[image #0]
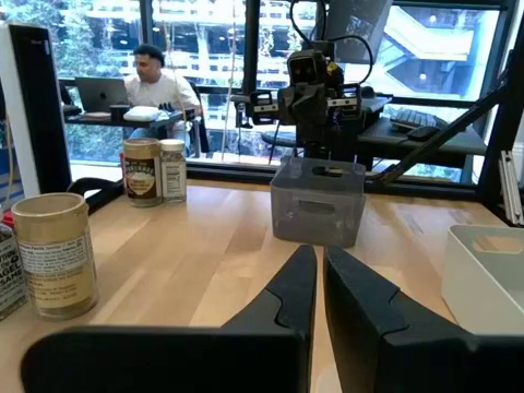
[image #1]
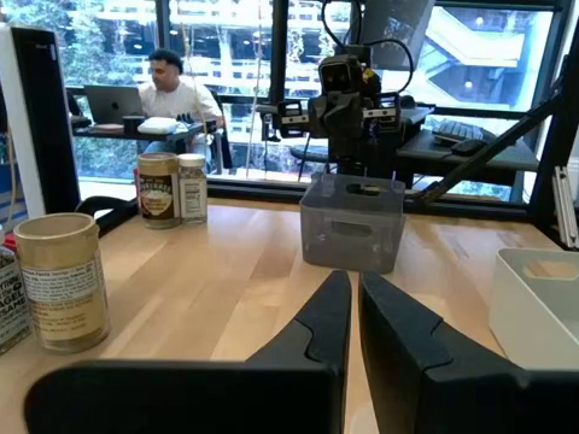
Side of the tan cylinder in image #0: left.
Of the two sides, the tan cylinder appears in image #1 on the left.
